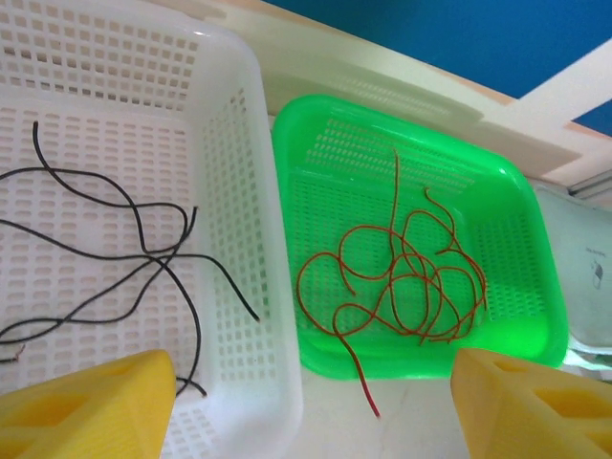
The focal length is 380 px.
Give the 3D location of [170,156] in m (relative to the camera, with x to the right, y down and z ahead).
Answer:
(-0.134, -0.072, 0.371)

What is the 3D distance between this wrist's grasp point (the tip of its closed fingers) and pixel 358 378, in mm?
214

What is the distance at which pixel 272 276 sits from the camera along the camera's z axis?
10.99 inches

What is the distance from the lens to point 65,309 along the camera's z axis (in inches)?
11.41

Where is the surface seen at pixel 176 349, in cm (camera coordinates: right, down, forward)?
(-11.0, 10.2, 31.7)

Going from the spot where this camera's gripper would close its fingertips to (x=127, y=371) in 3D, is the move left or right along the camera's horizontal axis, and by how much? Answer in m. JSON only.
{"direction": "left", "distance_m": 0.039}

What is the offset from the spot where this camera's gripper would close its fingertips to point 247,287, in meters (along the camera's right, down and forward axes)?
(-0.049, 0.011, 0.205)

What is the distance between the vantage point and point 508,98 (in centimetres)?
49.5

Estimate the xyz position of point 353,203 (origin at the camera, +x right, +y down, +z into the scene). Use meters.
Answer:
(0.058, -0.032, 0.464)

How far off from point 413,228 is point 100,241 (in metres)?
0.364

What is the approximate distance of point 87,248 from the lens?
31.1 centimetres

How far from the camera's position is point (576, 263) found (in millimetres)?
503

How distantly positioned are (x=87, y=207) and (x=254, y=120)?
0.162 metres

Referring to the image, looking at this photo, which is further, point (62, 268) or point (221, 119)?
point (221, 119)

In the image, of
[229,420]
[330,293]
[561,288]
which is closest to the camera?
[229,420]

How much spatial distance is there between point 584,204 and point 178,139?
58.9 cm

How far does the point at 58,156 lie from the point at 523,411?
374 mm

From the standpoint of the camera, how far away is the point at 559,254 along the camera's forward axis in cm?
48.8

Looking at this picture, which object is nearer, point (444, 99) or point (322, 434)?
point (322, 434)

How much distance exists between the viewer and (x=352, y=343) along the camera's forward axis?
0.397 m

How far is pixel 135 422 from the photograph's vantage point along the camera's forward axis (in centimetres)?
7.6

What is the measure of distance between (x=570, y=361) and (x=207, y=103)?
576mm

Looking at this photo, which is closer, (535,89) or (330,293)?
(330,293)

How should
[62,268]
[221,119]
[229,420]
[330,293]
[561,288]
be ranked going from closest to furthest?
[229,420] → [62,268] → [221,119] → [330,293] → [561,288]

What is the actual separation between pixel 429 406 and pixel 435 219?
0.240 metres

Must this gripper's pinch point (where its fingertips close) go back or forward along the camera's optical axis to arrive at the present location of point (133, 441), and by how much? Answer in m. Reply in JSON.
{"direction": "back", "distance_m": 0.018}

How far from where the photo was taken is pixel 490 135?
1.892ft
